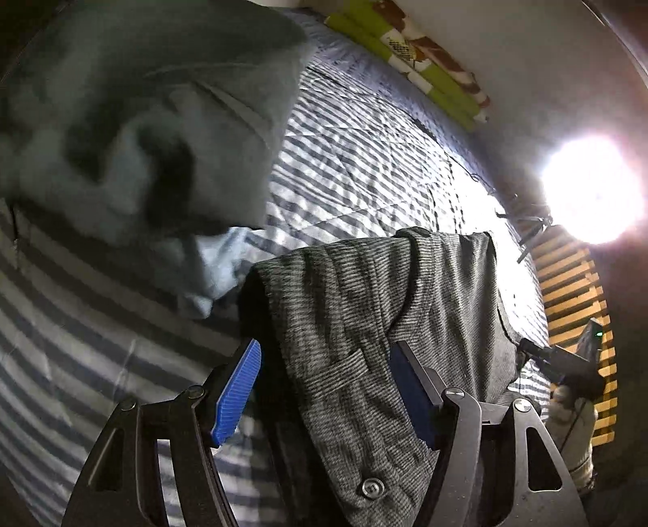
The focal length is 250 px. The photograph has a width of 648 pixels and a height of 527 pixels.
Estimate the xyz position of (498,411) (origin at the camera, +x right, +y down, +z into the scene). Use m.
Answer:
(0.061, 0.049, 0.062)

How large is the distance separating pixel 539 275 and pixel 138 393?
1.191m

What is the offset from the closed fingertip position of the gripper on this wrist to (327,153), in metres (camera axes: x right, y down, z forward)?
(0.000, -0.187, 0.156)

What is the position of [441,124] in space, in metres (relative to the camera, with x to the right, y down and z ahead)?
(0.419, -0.550, 0.722)

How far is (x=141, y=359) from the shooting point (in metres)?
0.106

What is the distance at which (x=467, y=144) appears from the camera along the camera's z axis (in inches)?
33.18

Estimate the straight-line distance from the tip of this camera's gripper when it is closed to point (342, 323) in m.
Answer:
0.024

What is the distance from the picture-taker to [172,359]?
11.7cm

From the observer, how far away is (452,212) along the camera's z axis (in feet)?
1.362

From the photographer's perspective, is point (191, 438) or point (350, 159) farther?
point (350, 159)

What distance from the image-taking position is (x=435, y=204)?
1.268ft

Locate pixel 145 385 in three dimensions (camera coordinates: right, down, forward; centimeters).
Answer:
(-10.3, 6.3, 10.2)

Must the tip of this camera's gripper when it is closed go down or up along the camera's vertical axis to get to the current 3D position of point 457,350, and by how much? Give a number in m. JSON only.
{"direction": "down", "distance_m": 0.042}

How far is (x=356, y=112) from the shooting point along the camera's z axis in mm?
384

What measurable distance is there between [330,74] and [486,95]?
3.267ft

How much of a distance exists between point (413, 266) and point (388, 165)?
22.7 centimetres

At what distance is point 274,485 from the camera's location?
0.113 m

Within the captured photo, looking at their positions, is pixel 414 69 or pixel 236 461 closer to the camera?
pixel 236 461

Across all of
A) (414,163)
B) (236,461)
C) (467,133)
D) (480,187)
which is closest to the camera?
(236,461)

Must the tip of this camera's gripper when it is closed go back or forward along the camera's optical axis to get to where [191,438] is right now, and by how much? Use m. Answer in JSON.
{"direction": "back", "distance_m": 0.081}

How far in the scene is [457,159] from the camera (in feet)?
1.995

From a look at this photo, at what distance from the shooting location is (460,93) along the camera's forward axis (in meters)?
0.829

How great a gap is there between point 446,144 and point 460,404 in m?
0.770

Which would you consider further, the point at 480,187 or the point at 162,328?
the point at 480,187

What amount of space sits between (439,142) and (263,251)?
0.636 metres

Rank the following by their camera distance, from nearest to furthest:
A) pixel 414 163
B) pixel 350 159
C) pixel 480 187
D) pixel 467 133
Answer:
pixel 350 159
pixel 414 163
pixel 480 187
pixel 467 133

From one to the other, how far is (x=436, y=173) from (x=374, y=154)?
7.35 inches
